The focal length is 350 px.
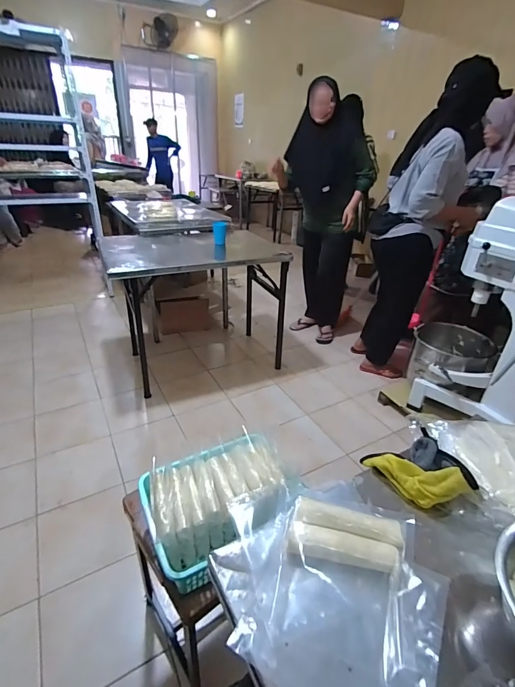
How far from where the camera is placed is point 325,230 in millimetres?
2153

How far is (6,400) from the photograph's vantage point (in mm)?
1719

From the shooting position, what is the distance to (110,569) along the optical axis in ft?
3.727

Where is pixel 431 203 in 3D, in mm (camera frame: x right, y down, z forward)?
(705, -566, 1422)

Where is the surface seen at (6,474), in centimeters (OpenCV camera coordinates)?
(-99.2, 51.5, 138.9)

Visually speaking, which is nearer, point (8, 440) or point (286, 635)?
point (286, 635)

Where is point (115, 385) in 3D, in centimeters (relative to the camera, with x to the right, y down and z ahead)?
(-75.1, 22.1, 186.2)

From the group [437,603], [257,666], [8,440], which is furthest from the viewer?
[8,440]

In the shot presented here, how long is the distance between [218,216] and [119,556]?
6.687ft

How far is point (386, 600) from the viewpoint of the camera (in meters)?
0.406

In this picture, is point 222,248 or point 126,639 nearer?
point 126,639

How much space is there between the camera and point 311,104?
1.875 meters

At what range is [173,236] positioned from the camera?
79.81 inches

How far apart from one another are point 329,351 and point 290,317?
1.642 feet

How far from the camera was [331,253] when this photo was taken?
223.1 cm

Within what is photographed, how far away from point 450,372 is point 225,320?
1.455 meters

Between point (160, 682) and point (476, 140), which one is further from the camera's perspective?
point (476, 140)

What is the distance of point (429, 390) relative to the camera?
5.396 feet

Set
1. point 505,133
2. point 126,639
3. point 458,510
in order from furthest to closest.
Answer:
1. point 505,133
2. point 126,639
3. point 458,510

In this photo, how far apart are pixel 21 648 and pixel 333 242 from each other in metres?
2.196

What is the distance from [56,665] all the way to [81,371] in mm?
1329

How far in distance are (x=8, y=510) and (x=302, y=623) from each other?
135.2 centimetres

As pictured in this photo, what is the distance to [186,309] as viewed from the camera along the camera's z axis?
7.868 ft
